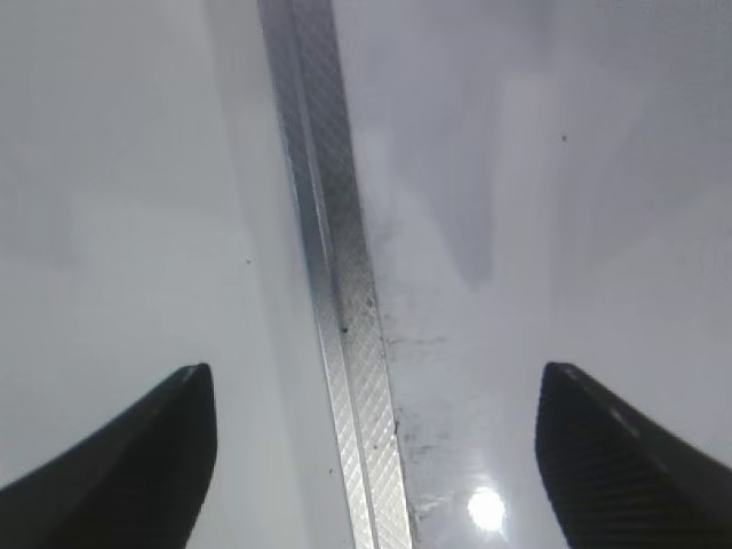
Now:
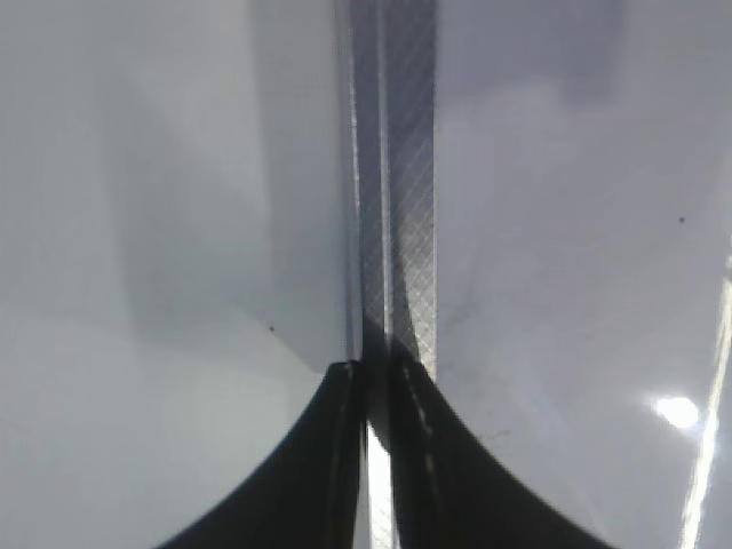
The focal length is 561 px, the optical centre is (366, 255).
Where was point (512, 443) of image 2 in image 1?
[464, 359]
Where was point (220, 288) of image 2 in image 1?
[208, 234]
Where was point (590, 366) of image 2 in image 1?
[525, 286]
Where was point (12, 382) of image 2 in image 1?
[62, 315]
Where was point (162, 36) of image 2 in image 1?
[152, 45]
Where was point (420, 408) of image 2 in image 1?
on the gripper
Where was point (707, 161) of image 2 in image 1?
[598, 97]
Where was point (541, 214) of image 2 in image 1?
[457, 154]
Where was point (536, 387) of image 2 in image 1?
[479, 307]
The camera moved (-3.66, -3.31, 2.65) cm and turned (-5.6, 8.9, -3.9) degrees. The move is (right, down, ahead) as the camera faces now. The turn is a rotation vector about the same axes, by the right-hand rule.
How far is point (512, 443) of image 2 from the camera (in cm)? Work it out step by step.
Match in image 1: (464, 359)
Lens distortion: small
Without the rotation = (464, 359) rotated by (5.6, -8.9, 3.9) degrees = (370, 305)
Shift in x = 370 - 512 = -142 px
Pixels from centre = 370 - 366 = 4 px
Depth = (focal length · move right - pixels from centre · move ahead) / shift = (561 · (-3.66) - 4 · 2.65) / (-142) = (-2053.26 - 10.6) / (-142) = -2063.86 / (-142) = 14.5 cm
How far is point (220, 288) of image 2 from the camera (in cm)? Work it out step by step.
Match in image 1: (208, 234)
Lens distortion: small
Without the rotation = (208, 234) rotated by (5.6, -8.9, 3.9) degrees = (111, 161)
Shift in y = 161 - 288 = -127 px
Pixels from centre = 161 - 255 = -94 px
Depth = (focal length · move down - pixels from centre · move ahead) / shift = (561 · (-3.31) - (-94) · 2.65) / (-127) = (-1856.91 - (-249.1)) / (-127) = -1607.81 / (-127) = 12.7 cm
